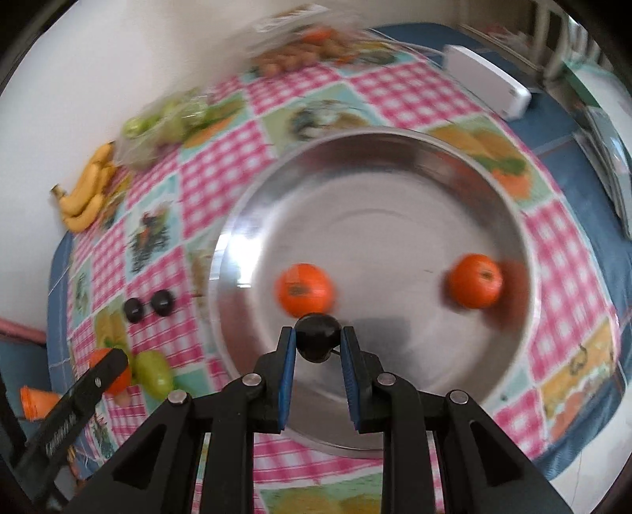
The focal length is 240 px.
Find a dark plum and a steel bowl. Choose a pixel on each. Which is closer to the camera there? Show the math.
Dark plum: at (318, 336), depth ≈ 11.4 cm
Steel bowl: at (395, 190), depth ≈ 17.7 cm
Comparison: 11.4 < 17.7
Answer: dark plum
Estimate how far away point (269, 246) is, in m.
0.194
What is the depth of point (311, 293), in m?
0.147
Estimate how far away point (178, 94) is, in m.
0.289
